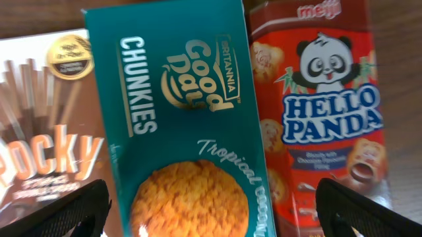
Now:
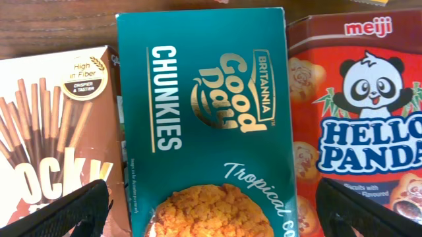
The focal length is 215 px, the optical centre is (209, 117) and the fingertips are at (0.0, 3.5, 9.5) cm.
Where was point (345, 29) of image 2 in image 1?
[299, 13]
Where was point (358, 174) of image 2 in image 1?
[318, 143]
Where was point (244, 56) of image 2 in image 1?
[208, 42]
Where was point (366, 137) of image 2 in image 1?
[323, 110]
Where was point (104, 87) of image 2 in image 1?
[92, 67]
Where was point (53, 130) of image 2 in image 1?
[43, 108]
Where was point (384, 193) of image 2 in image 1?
[341, 158]
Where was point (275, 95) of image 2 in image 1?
[238, 75]
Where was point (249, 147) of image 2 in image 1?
[219, 125]
